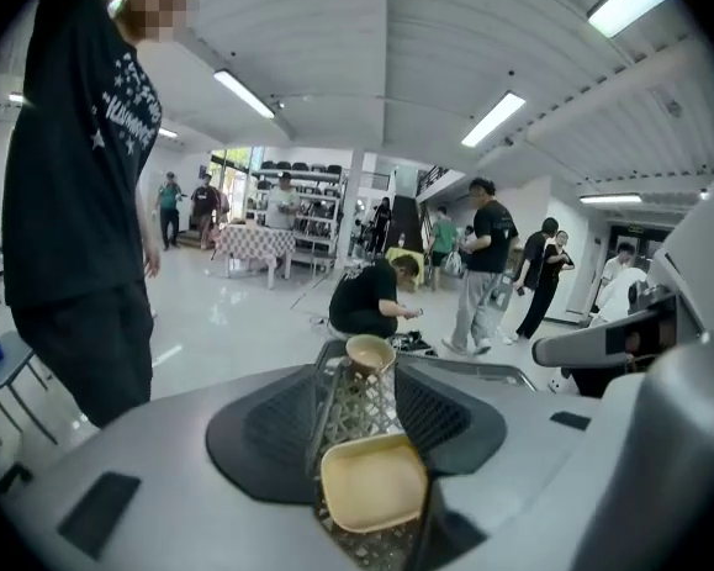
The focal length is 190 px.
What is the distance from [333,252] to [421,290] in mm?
1780

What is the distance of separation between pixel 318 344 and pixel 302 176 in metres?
3.127

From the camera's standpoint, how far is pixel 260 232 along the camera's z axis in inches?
80.86

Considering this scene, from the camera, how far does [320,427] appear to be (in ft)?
0.880

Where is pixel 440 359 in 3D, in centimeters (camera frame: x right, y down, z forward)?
(24.0, 21.5, 49.0)

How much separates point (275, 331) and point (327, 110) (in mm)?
3252

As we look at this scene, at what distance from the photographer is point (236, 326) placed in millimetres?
1485

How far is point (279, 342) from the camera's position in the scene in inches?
56.61

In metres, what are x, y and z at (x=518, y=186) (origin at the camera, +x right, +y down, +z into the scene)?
(3.480, -2.076, 2.909)

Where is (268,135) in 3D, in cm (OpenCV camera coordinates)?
(-188.6, -316.2, 299.4)

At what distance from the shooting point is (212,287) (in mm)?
1995

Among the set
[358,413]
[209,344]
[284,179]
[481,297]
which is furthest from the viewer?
[284,179]

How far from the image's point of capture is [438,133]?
2.382 meters

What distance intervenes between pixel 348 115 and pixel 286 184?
5.018ft

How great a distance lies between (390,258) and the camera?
3.008 meters

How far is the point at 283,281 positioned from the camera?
8.502 ft

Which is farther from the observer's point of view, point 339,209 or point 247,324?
point 339,209

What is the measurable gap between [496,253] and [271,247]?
231.6cm

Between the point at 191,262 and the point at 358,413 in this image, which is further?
the point at 191,262

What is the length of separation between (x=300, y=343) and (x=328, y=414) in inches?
50.28

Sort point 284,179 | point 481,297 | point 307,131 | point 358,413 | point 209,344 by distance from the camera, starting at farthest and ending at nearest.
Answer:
point 307,131
point 284,179
point 481,297
point 209,344
point 358,413

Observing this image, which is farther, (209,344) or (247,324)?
(247,324)

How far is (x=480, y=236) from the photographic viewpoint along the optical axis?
50.09 inches
